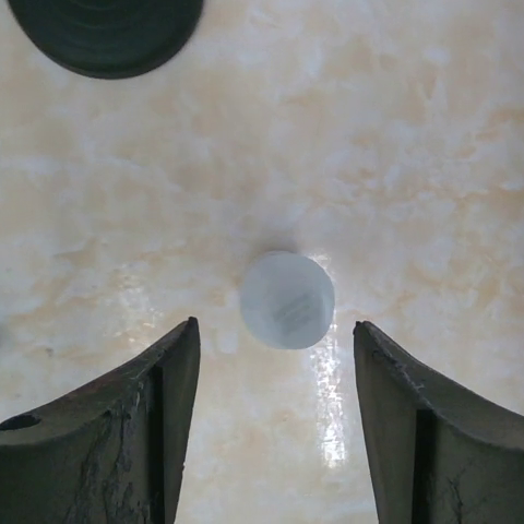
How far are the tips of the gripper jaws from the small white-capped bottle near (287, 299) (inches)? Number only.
1.6
